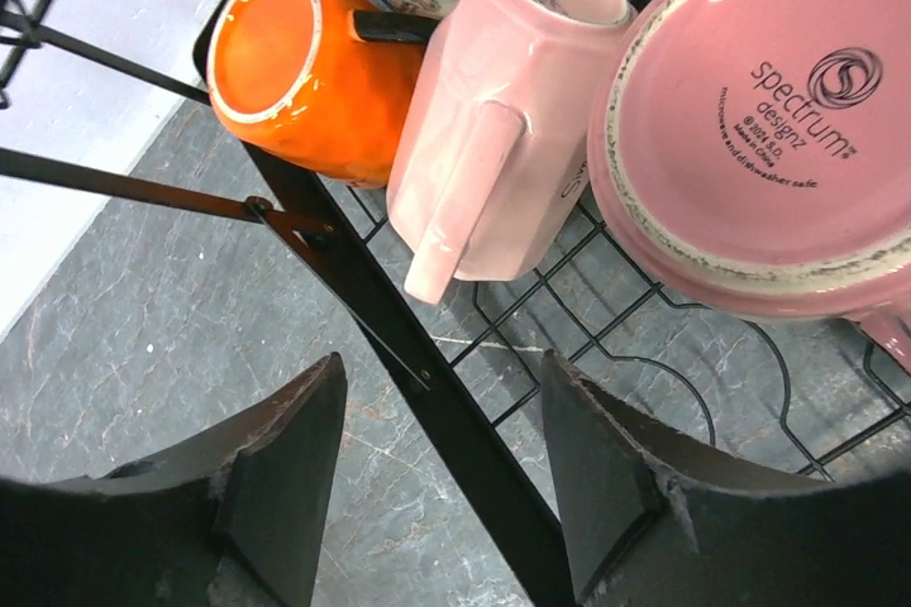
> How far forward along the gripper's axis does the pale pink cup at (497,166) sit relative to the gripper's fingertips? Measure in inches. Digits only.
2.8
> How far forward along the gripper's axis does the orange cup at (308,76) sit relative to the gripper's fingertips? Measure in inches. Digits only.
5.2
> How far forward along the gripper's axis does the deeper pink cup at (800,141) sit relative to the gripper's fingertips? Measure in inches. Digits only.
0.6
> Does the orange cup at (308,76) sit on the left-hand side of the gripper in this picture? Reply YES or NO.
YES.
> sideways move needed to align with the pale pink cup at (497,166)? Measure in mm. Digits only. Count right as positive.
+19
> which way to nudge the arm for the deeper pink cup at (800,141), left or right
right
